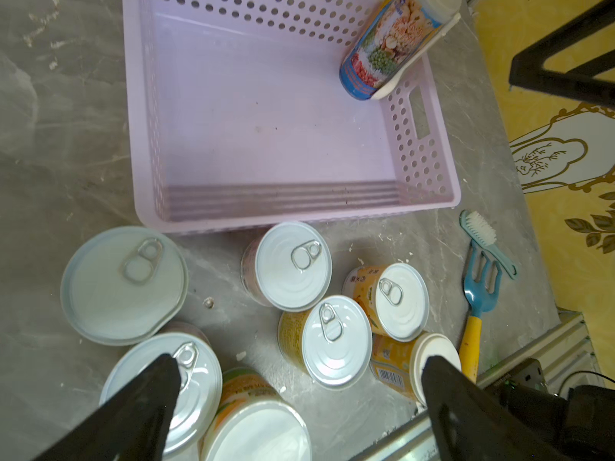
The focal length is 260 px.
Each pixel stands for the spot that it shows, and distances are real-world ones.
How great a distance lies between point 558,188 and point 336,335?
2.066ft

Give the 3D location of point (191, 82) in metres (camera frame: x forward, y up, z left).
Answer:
(0.278, 0.155, 0.130)

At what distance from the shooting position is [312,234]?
0.248 meters

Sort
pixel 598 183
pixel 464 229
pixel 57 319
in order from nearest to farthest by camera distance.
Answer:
pixel 57 319
pixel 464 229
pixel 598 183

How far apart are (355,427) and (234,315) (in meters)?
0.186

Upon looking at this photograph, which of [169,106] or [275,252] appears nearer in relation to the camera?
[275,252]

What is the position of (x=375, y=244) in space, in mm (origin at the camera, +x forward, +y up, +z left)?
(358, -17, -93)

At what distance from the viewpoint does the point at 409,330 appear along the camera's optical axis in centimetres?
28.3

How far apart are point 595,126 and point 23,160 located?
860mm

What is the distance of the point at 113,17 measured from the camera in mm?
253

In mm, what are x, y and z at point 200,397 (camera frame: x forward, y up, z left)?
(185, -113, 78)

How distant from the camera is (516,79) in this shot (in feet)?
0.498

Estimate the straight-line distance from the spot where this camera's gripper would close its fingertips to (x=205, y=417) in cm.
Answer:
13.6

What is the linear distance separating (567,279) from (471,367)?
40.3cm

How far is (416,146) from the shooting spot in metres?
0.359

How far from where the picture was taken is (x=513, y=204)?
0.530m

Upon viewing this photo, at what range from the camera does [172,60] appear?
0.894 ft

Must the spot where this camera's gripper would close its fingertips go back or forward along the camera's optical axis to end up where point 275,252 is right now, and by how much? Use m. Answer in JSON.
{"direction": "forward", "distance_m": 0.132}

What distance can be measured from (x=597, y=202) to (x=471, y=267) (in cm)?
33.8

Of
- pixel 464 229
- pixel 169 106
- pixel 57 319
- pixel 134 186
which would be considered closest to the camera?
pixel 134 186

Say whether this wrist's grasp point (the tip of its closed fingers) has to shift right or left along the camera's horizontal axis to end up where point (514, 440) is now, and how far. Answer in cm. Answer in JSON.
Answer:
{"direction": "right", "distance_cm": 5.1}

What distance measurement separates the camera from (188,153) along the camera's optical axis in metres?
0.265

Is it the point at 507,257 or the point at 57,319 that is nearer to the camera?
the point at 57,319

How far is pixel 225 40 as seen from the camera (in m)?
0.305

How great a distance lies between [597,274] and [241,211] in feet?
2.317

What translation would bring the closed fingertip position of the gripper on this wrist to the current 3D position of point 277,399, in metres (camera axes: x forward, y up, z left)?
(0.092, -0.066, 0.018)

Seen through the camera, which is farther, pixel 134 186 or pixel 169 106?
pixel 169 106
